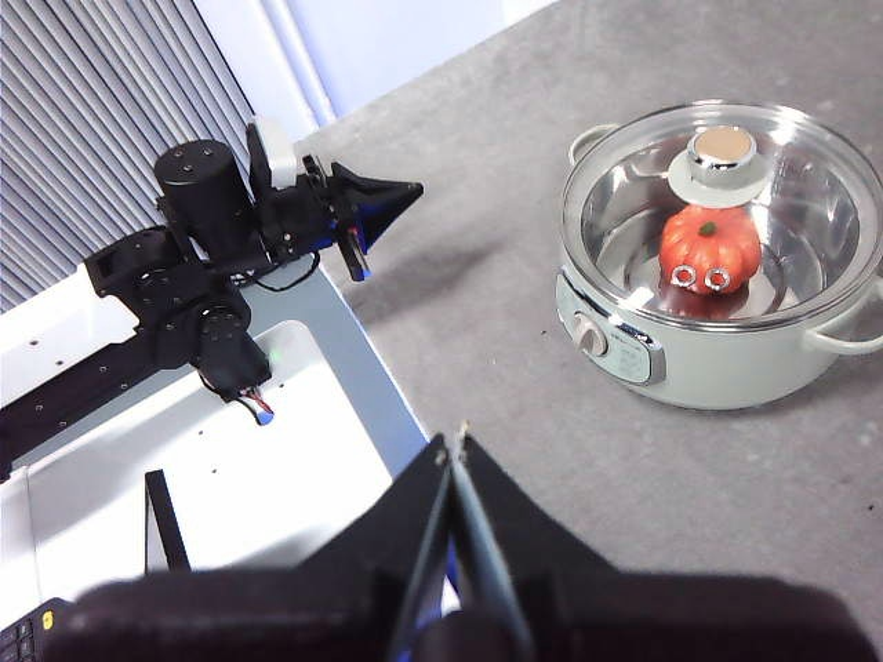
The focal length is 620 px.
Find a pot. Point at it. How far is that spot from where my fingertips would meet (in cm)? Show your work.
Where the fingertips would meet: at (451, 449), depth ≈ 13.4 cm
Pot: at (742, 348), depth ≈ 43.7 cm
Forward = object depth - fingertip depth = 43.7 - 13.4 = 30.3 cm
Right of the fingertips ≈ 20.3 cm
Down from the fingertips ≈ -1.3 cm
Straight-line distance = sqrt(forward^2 + right^2 + down^2) = sqrt(30.3^2 + 20.3^2 + (-1.3)^2) = 36.5 cm
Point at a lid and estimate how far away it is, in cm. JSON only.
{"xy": [700, 196], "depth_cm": 45.4}
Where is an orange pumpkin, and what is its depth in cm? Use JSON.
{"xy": [709, 247], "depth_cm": 50.1}
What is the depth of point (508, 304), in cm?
64.7
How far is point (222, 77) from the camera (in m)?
1.445
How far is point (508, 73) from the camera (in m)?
0.871
